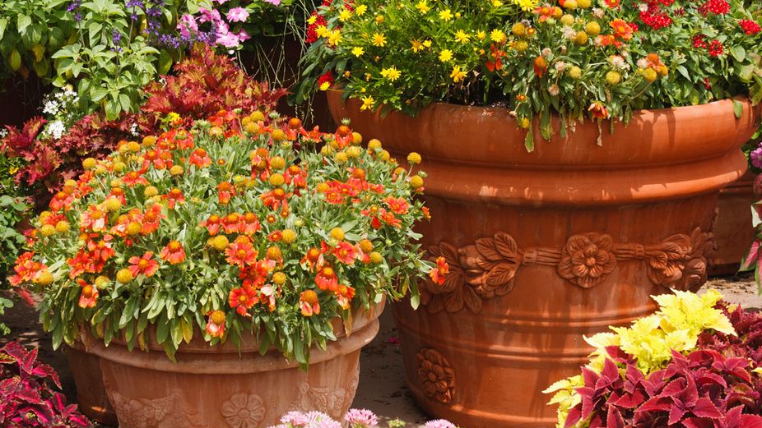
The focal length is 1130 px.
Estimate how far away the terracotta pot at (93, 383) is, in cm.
375.8
